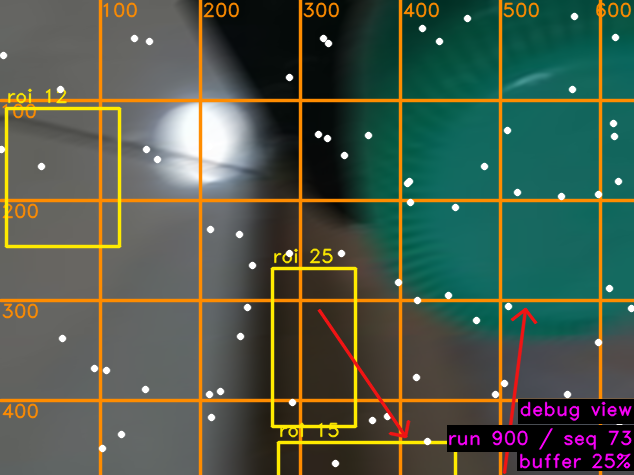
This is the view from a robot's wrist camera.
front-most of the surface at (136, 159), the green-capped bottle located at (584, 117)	green-capped bottle located at (584, 117)
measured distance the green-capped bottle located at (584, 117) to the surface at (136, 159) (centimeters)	73
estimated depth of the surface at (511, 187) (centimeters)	7
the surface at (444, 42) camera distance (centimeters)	6
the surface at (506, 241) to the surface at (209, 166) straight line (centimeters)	72
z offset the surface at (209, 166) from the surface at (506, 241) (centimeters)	71
